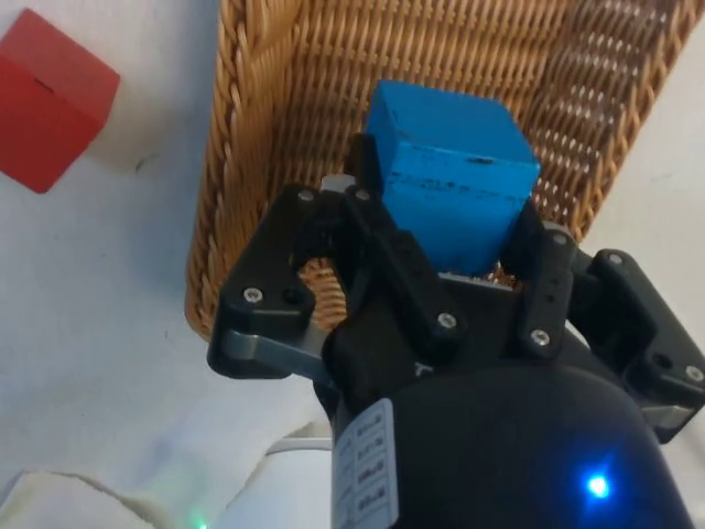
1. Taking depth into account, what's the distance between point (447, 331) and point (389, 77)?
About 22.0cm
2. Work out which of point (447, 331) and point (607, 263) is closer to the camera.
Point (447, 331)
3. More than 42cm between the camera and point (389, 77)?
No
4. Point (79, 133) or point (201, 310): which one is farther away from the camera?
Point (201, 310)
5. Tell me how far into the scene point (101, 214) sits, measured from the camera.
About 37.2cm
